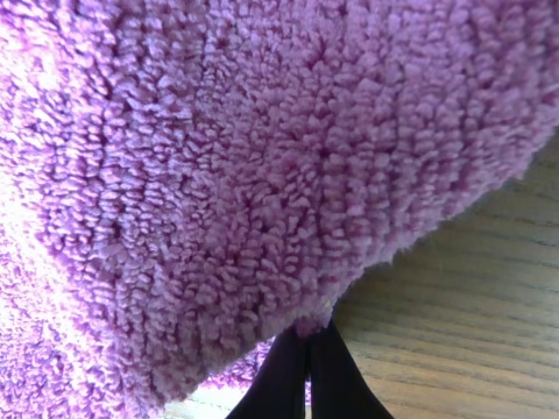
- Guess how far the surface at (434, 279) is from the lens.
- I'd estimate 8.4 centimeters.
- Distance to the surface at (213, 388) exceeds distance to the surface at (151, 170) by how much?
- 3.8 centimeters, approximately.
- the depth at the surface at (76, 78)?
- 6.6 centimeters, roughly.
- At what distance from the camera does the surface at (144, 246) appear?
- It's roughly 7.3 centimeters from the lens.
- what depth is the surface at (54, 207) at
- 7.2 centimeters from the camera.
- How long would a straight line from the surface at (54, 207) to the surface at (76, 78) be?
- 2.4 centimeters or so.
